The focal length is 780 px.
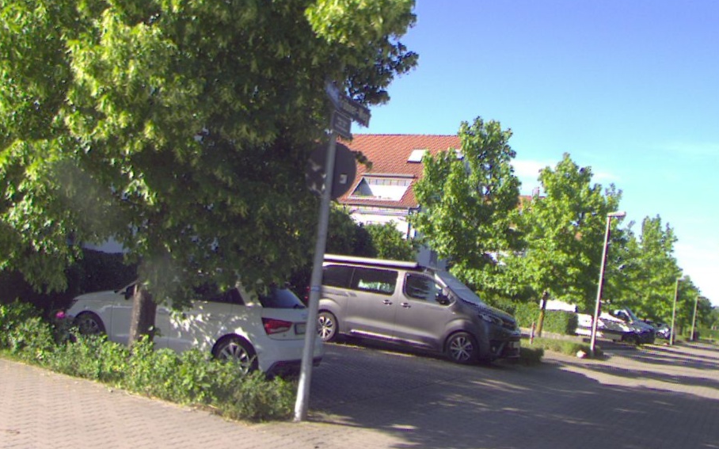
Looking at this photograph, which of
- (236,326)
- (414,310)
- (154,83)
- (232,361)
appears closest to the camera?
(154,83)

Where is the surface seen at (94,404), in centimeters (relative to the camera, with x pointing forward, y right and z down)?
(730, -259, 169)

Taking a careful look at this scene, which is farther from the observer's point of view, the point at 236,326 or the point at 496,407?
the point at 496,407

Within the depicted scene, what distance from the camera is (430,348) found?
55.2ft

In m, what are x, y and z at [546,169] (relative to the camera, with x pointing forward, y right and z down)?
(29.88, 6.69, -1.89)

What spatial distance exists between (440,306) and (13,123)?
36.3 ft

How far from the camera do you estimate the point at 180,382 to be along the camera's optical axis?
314 inches

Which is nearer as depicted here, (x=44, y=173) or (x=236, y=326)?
(x=44, y=173)

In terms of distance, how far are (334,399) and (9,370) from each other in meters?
3.98

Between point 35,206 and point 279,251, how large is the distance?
111 inches

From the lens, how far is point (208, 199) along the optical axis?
25.9ft

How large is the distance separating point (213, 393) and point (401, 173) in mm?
48398

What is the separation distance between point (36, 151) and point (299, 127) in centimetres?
278

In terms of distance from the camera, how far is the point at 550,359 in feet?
73.3

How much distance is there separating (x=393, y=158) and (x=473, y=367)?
139ft

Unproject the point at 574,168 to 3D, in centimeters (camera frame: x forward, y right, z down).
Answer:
(2956, 756, -188)

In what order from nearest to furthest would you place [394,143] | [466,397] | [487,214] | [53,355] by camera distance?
1. [53,355]
2. [466,397]
3. [487,214]
4. [394,143]

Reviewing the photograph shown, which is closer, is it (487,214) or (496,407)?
(496,407)

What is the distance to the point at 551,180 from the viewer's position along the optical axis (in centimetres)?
2891

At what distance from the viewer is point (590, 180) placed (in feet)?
98.0

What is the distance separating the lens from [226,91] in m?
7.11

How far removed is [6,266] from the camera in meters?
9.60

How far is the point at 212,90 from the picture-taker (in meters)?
7.31
